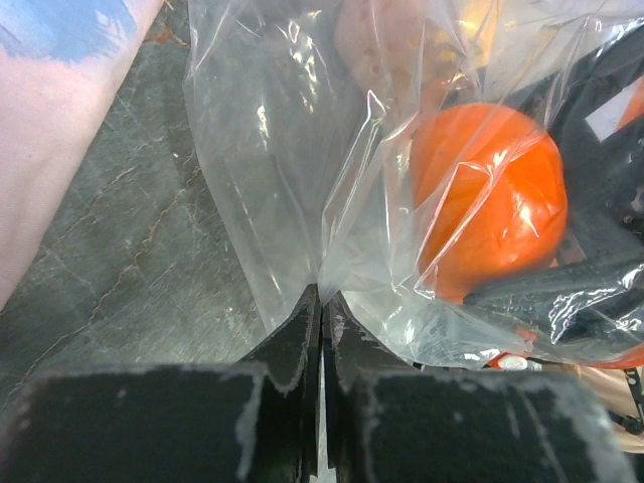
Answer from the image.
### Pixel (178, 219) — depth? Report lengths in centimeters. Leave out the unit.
15.4

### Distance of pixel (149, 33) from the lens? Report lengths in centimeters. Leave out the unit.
14.3

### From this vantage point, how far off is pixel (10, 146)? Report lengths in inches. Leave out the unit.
3.9

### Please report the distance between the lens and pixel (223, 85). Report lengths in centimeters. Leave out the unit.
17.2

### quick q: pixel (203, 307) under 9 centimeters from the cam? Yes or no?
No.

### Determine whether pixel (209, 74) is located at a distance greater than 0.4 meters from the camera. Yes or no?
No.

